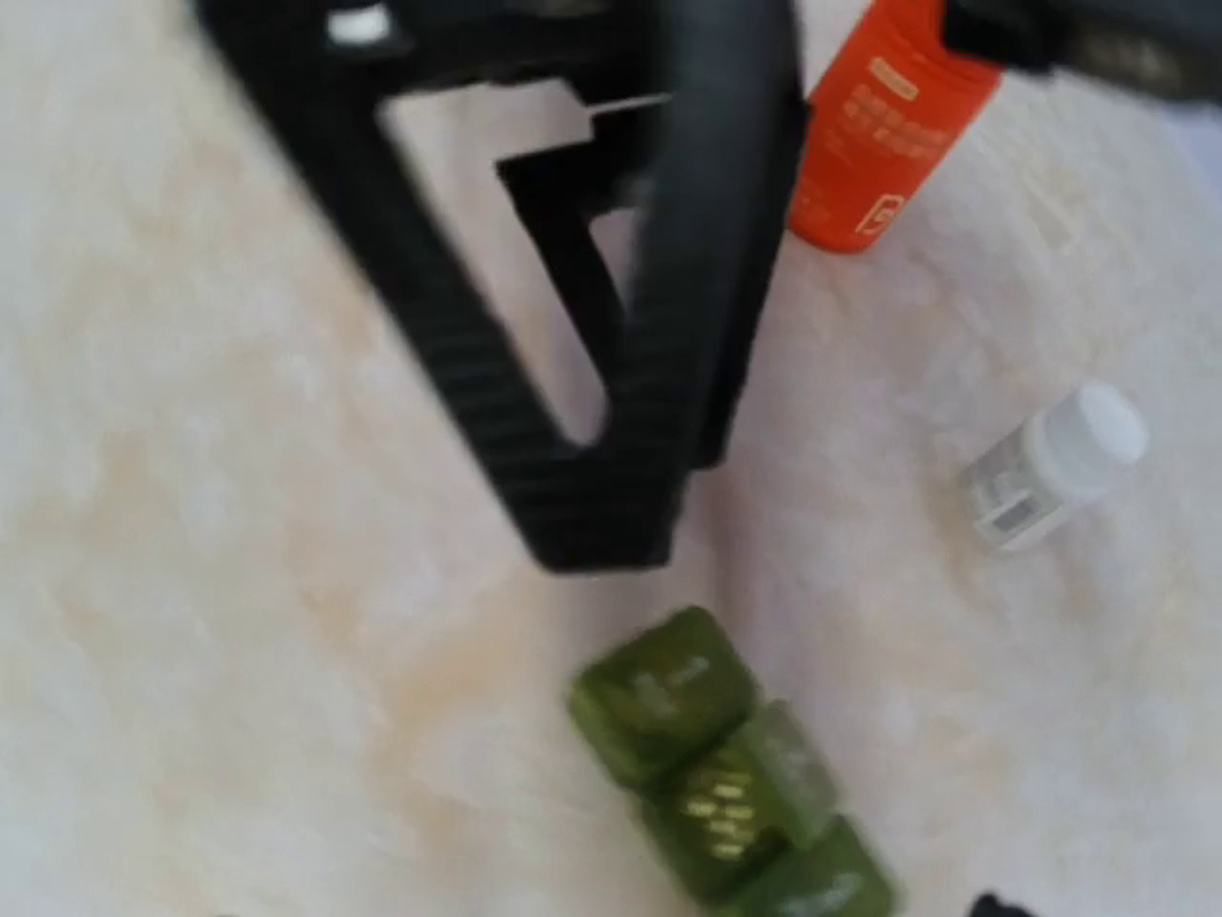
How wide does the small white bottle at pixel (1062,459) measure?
I'd put it at 3.1 centimeters.
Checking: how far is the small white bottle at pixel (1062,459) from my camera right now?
Looks like 27.6 centimeters.
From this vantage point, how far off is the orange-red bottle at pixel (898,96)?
30.1 centimeters or so.
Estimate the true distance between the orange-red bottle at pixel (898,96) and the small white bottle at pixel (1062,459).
Looks like 12.9 centimeters.
